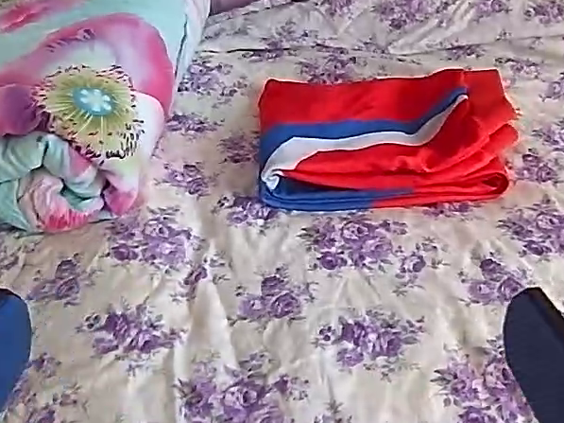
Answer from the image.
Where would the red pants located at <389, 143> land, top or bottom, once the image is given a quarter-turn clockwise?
bottom

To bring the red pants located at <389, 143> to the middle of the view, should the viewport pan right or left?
right

